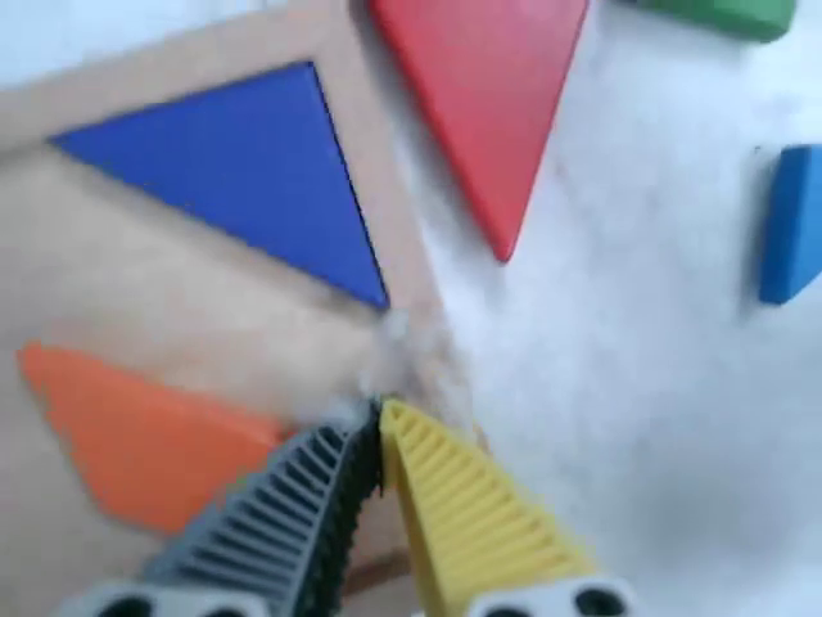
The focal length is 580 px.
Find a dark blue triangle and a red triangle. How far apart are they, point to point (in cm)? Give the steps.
Dark blue triangle: at (243, 166), depth ≈ 10.9 cm
Red triangle: at (483, 91), depth ≈ 11.0 cm
Offset in the image plane ≈ 4.7 cm
Depth offset = 11.0 - 10.9 = 0.1 cm
Straight-line distance = √(offset in the image plane² + depth offset²) = √(4.7² + 0.1²) = 4.7 cm
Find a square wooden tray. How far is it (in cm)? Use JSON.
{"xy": [384, 192], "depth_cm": 11.3}
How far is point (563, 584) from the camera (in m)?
0.076
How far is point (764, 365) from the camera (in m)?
0.133
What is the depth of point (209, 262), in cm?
11.5
